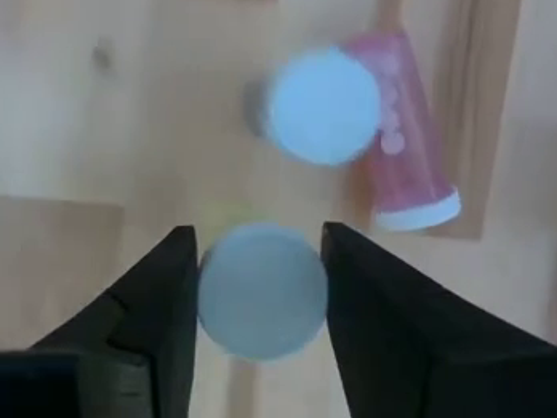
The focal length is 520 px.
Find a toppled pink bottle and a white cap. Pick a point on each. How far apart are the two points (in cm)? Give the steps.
Toppled pink bottle: pixel (416, 204), depth: about 16.4 cm
White cap: pixel (324, 90), depth: about 11.9 cm
Gap across the image: about 5.0 cm
Depth gap = 16.4 - 11.9 = 4.5 cm
Straight-line distance = sqrt(gap across the image^2 + depth gap^2) = sqrt(5.0^2 + 4.5^2) = 6.7 cm
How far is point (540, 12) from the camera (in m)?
0.183
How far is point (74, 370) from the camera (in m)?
0.039
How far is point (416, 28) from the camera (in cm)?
18.1
